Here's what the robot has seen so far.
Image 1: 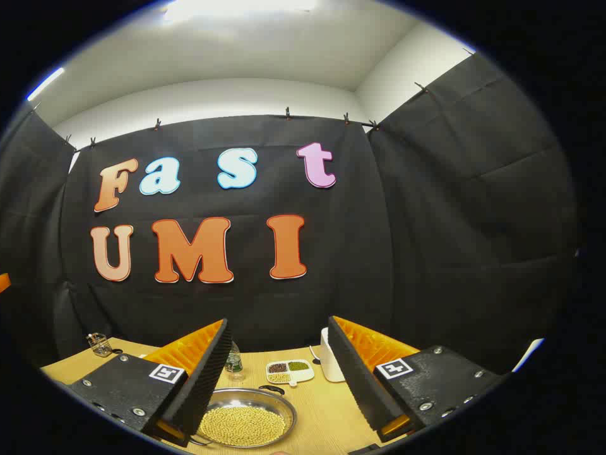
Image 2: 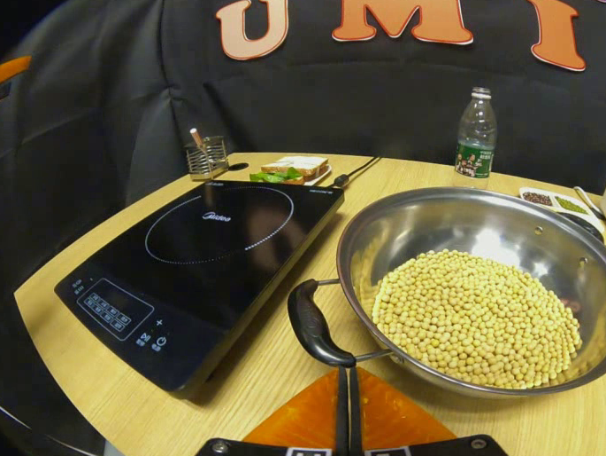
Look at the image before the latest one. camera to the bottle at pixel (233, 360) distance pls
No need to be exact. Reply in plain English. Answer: The bottle at pixel (233, 360) sits 45 centimetres from the camera.
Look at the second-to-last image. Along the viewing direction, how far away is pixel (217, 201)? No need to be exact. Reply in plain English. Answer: Measured from the camera, pixel (217, 201) is 81 centimetres away.
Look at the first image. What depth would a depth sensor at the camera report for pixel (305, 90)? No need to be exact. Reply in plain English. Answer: By my estimate, pixel (305, 90) is 162 centimetres from the camera.
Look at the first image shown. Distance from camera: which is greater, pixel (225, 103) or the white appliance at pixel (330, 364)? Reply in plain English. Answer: Of pixel (225, 103) and the white appliance at pixel (330, 364), the one with the larger depth is pixel (225, 103).
